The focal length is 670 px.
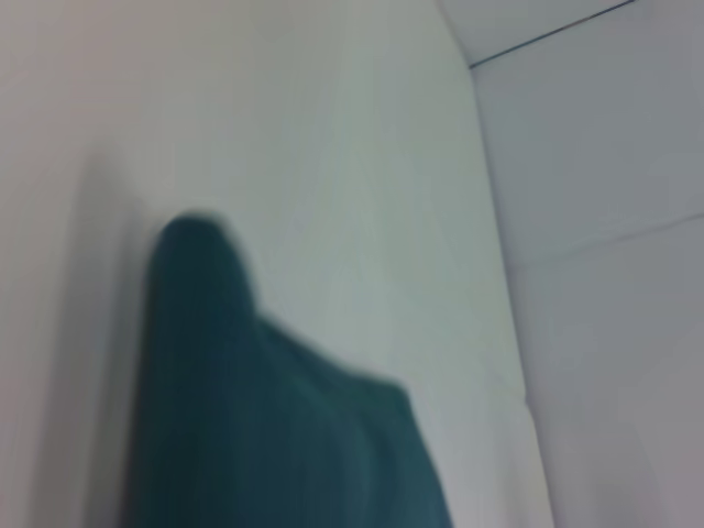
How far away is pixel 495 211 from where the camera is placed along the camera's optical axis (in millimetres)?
1010

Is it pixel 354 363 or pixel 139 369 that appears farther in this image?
pixel 354 363

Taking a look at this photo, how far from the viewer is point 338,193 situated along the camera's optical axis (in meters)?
0.477

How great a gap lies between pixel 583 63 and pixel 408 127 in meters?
0.460

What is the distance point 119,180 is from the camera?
0.273 m

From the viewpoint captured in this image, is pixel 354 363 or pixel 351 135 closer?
pixel 354 363

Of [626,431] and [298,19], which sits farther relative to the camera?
[626,431]

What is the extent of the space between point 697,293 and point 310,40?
579 millimetres

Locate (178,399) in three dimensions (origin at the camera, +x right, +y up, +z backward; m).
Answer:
(-0.066, -0.052, -0.267)

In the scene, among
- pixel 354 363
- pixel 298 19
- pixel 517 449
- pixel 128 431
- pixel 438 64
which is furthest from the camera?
pixel 438 64

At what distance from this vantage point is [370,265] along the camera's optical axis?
0.497 meters

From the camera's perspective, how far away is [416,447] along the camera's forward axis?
0.468 meters

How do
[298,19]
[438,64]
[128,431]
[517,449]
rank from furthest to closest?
[438,64]
[517,449]
[298,19]
[128,431]

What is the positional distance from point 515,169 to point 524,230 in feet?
0.338

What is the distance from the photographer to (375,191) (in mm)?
551

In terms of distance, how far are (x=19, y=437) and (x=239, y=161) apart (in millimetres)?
198

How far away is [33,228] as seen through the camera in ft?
0.750

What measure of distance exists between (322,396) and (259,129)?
0.523 feet

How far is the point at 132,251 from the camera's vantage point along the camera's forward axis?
26.9 cm

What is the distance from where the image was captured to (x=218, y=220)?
33.0 centimetres

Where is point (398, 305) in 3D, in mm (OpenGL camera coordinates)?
(43, -29, -526)

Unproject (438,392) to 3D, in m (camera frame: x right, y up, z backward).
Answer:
(0.078, -0.103, -0.556)

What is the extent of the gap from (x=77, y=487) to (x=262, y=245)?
173 mm
